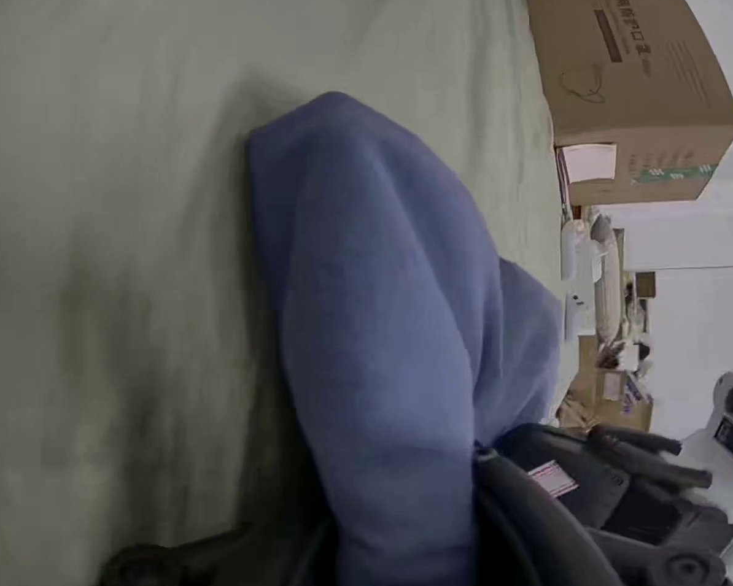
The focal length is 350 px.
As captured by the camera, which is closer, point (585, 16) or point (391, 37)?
point (391, 37)

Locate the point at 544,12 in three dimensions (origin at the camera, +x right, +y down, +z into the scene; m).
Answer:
(0.472, -0.807, 0.689)

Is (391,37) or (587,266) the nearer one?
(391,37)

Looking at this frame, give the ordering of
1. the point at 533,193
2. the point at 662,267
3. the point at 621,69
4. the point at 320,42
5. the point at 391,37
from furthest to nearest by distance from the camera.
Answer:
1. the point at 662,267
2. the point at 621,69
3. the point at 533,193
4. the point at 391,37
5. the point at 320,42

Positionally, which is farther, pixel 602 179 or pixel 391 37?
pixel 602 179

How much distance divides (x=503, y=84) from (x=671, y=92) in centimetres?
67.6

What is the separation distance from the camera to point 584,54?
2.057 feet

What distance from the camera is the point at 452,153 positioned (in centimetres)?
16.2

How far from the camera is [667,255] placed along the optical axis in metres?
2.10

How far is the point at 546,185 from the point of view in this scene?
0.47 metres

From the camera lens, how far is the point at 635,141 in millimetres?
604

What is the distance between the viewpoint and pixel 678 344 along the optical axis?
198.9 centimetres

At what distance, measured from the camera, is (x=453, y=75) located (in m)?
0.16

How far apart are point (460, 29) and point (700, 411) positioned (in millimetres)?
3205

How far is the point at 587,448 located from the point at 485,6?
0.36 m

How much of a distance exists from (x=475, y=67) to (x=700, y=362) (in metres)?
3.10

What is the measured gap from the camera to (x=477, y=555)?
0.204ft

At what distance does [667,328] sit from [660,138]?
2.36 m

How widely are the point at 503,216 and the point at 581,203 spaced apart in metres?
1.05

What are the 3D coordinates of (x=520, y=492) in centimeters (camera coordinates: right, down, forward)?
(3.3, 4.5, 6.4)

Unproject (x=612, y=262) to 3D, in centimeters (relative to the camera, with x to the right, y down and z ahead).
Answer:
(89.2, -11.4, 105.8)

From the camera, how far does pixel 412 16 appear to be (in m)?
0.13

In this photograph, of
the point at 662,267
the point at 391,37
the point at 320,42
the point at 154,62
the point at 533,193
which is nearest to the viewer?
the point at 154,62
